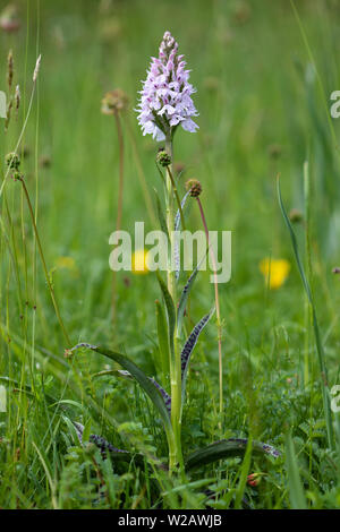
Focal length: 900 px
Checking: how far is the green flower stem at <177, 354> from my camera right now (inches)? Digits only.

22.4

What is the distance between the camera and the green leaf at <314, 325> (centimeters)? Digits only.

60.1

